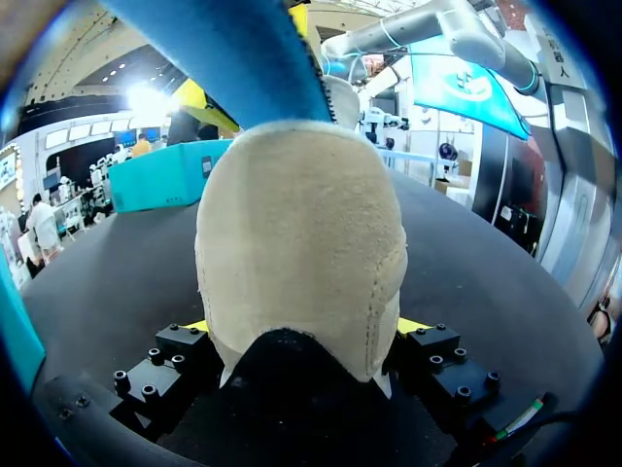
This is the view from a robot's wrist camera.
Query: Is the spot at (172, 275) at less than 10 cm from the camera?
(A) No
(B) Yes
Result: (A) No
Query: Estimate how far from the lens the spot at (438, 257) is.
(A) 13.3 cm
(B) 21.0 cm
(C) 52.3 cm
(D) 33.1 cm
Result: (B) 21.0 cm
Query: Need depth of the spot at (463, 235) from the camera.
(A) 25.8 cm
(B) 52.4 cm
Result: (A) 25.8 cm
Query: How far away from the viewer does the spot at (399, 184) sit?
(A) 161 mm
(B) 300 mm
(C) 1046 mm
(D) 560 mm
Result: (D) 560 mm
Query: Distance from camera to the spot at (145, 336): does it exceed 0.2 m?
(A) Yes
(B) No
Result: (B) No
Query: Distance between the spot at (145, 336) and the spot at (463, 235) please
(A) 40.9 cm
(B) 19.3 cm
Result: (A) 40.9 cm
